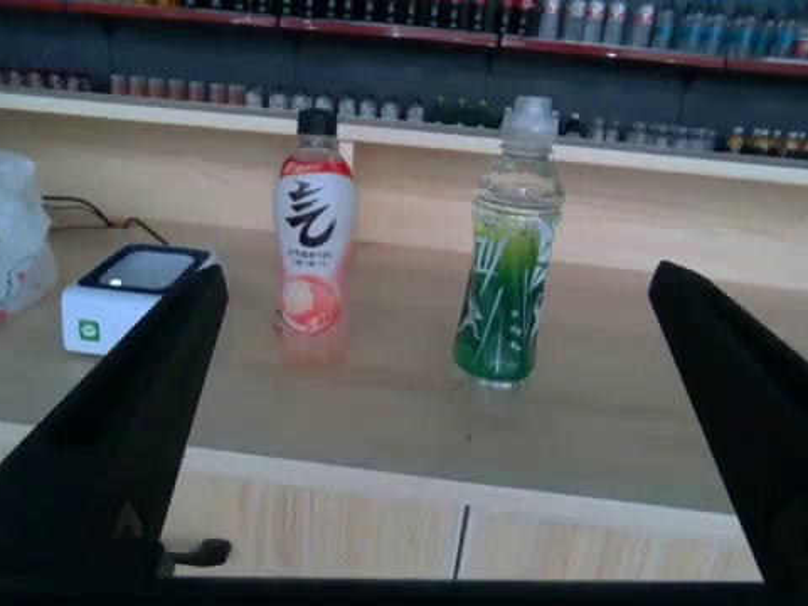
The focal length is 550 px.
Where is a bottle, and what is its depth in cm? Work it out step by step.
Position in the image: (522, 194)
Endpoints: (485, 394), (536, 99)
Size in pixels = sqrt((536 - 485)**2 + (394 - 99)**2) = 299 px
True size ~ 23.8 cm
Depth = focal length * true size / size in pixels = 550 * 23.8 / 299 = 43.8 cm
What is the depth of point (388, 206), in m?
0.787
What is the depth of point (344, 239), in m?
0.434
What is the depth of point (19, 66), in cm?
213.7
